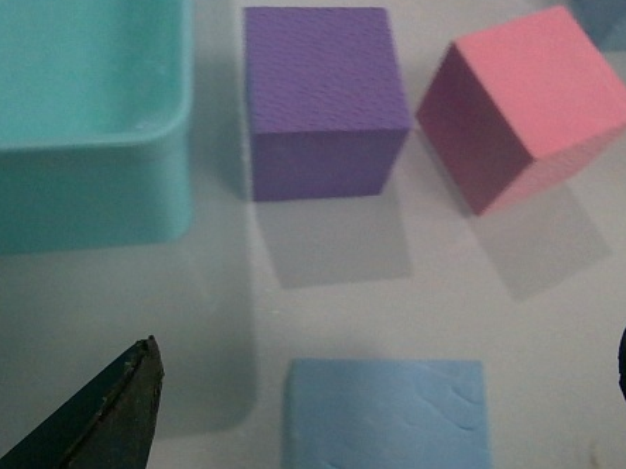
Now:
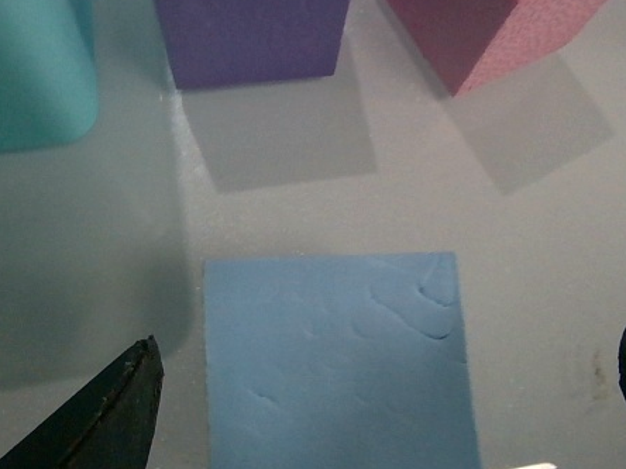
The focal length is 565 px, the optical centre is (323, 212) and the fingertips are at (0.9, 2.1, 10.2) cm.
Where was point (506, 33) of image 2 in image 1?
[524, 178]
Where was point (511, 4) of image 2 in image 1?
[528, 161]
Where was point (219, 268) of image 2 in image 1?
[304, 365]
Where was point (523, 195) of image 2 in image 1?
[534, 302]
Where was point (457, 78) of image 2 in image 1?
[481, 204]
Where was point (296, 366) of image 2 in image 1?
[360, 445]
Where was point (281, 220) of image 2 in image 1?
[334, 314]
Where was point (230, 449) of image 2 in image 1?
out of view
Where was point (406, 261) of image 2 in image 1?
[444, 366]
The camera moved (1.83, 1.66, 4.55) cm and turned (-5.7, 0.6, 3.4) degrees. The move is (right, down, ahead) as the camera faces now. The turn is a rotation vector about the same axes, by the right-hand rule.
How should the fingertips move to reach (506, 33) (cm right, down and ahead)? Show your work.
In image 1: (524, 178)
Lens distortion: small
Without the rotation = (524, 178) rotated by (5.7, -0.6, -3.4) degrees = (516, 109)
Shift in y = 109 - 33 = 76 px
Pixels from centre = 109 - 212 = -103 px
Depth = (focal length × move down - pixels from centre × move ahead) / shift = (565 × 1.66 - (-103) × 4.55) / 76 = (937.9 - (-468.65)) / 76 = 1406.55 / 76 = 18.5 cm
Right of the camera = (x - centre x) × depth / focal length = (506 - 323) × 18.5 / 565 = 6.0 cm
Down from the camera = (y - centre y) × depth / focal length = (33 - 212) × 18.5 / 565 = -5.9 cm
From the fingertips = (right, down, depth) - fingertips = (6.0, -5.9, 18.5) - (0.9, 2.1, 10.2) = (5.1, -8.0, 8.3) cm
If I closed now, would that point be between the fingertips? no
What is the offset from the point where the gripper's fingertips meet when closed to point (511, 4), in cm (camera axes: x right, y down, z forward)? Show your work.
In image 1: (528, 161)
Lens distortion: small
Without the rotation = (528, 161) rotated by (5.7, -0.6, -3.4) degrees = (519, 92)
Shift in y = 92 - 4 = 88 px
Pixels from centre = 92 - 212 = -120 px
Depth = (focal length × move down - pixels from centre × move ahead) / shift = (565 × 1.66 - (-120) × 4.55) / 88 = (937.9 - (-546)) / 88 = 1483.9 / 88 = 16.9 cm
Right of the camera = (x - centre x) × depth / focal length = (511 - 323) × 16.9 / 565 = 5.6 cm
Down from the camera = (y - centre y) × depth / focal length = (4 - 212) × 16.9 / 565 = -6.2 cm
From the fingertips = (right, down, depth) - fingertips = (5.6, -6.2, 16.9) - (0.9, 2.1, 10.2) = (4.7, -8.3, 6.7) cm
If I closed now, would that point be between the fingertips? no
